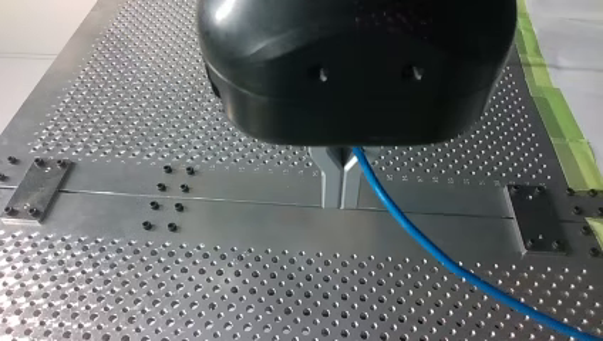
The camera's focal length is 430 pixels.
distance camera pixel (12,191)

553mm

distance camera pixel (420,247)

509mm

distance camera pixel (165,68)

720mm

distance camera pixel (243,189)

559mm

